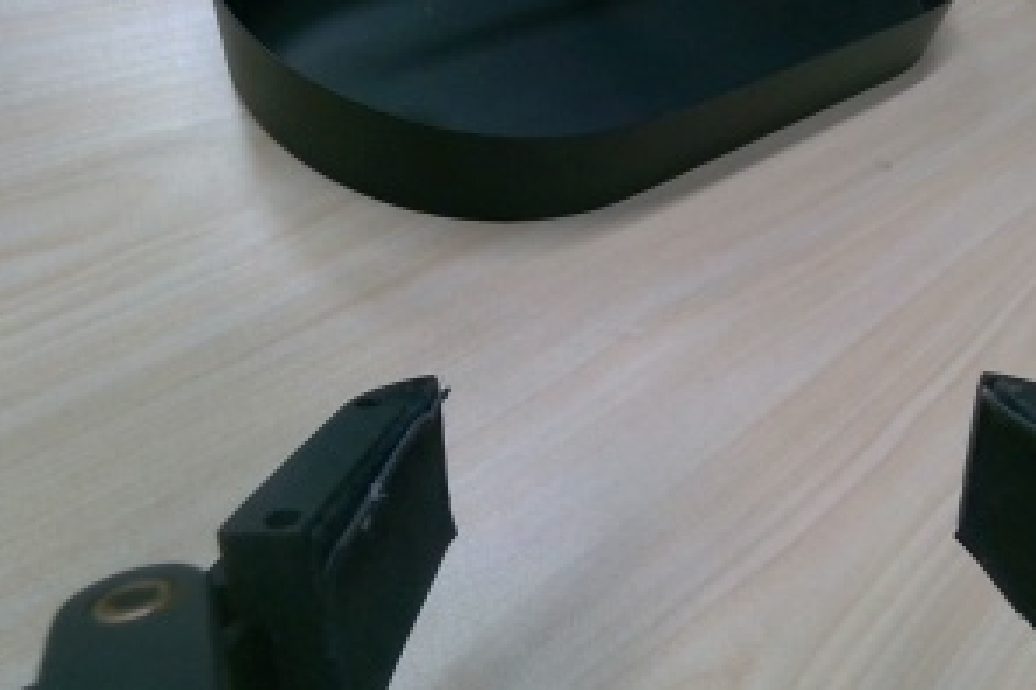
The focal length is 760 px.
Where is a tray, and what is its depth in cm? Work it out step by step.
Location: (505, 85)
Opposite edges: (239, 87), (862, 87)
Apparent span = 862 - 239 = 623 px
Real span ~ 20.5 cm
Distance from the camera = focal length * real span / apparent span = 760 * 20.5 / 623 = 25.0 cm
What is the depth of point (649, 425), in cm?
18.4
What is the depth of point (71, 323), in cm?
16.5
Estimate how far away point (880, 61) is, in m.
0.276
